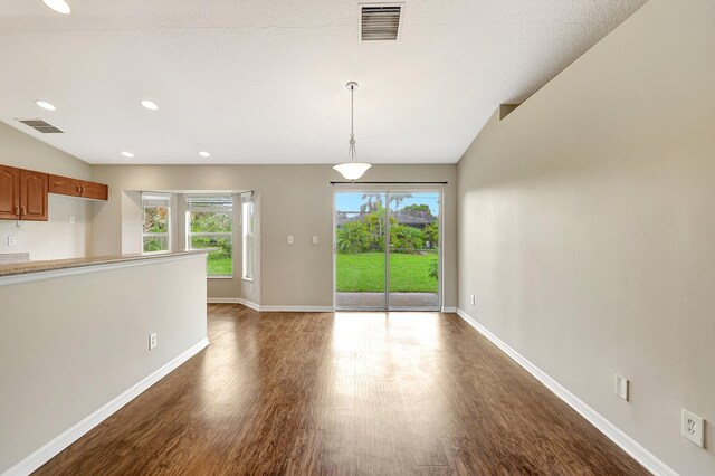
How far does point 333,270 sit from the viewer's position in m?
5.44

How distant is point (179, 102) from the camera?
369cm

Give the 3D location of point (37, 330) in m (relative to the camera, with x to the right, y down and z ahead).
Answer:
(-1.74, 0.50, 1.82)

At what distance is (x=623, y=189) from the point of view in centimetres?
201

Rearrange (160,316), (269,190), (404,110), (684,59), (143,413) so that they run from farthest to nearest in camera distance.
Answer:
(269,190) > (404,110) > (160,316) > (143,413) > (684,59)

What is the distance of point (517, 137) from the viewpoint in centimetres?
332

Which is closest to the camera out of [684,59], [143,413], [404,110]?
[684,59]

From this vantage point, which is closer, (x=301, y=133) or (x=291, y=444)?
(x=291, y=444)

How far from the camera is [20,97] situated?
3.60 meters

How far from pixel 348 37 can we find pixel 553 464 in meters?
3.21

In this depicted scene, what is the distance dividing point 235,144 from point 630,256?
4.61m

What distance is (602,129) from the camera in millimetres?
2164

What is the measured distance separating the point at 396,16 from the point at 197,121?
2789mm

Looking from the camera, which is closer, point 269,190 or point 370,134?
point 370,134

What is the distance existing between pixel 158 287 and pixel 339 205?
10.3ft

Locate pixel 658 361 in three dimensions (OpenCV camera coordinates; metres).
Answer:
(1.59, 0.65, 1.77)

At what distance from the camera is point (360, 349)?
3668 millimetres

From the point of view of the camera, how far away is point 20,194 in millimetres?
4160

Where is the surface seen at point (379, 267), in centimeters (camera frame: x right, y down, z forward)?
(36, 49, 557)

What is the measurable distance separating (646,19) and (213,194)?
6.00m

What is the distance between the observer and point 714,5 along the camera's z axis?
147cm

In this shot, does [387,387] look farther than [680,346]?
Yes

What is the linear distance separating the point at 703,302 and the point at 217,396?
9.90 ft
